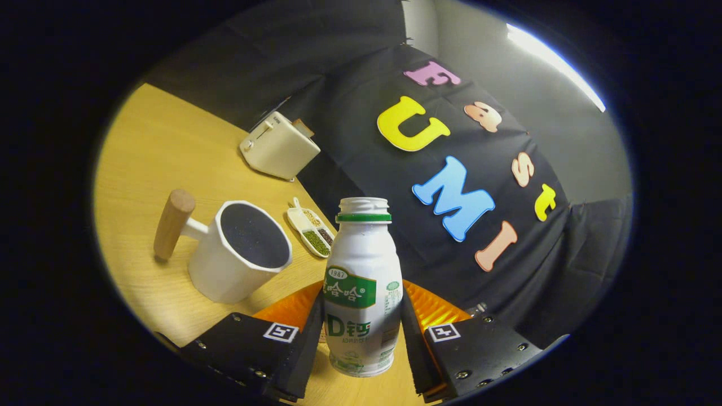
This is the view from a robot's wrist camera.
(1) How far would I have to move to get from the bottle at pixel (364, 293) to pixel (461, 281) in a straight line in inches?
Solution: 33.9
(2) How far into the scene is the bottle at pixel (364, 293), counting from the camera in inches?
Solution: 3.8
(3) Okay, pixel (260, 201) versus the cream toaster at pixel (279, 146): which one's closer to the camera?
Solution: pixel (260, 201)
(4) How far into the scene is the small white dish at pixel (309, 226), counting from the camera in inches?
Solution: 17.4
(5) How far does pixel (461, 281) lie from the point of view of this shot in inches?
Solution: 29.1
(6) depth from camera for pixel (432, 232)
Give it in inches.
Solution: 29.3
